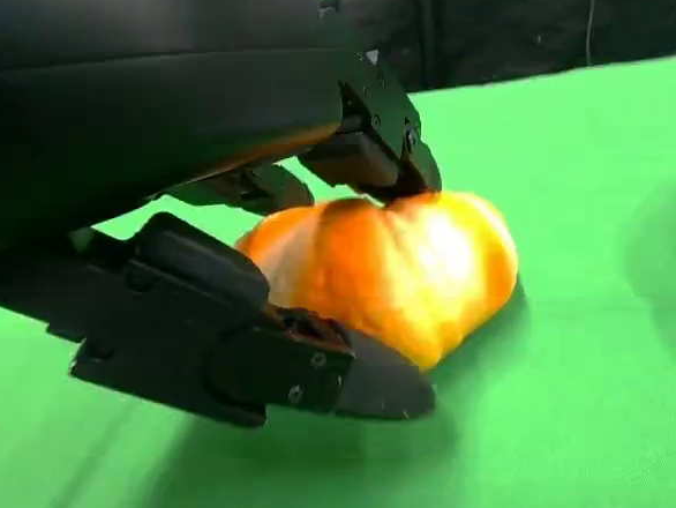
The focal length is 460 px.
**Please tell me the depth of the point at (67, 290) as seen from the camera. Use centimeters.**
~7.4 cm

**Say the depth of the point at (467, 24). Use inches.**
~26.5 in

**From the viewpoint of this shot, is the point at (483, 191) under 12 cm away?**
nope

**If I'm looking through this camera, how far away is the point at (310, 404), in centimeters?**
~9.2 cm

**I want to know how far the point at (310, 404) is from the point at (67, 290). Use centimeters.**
~4.9 cm

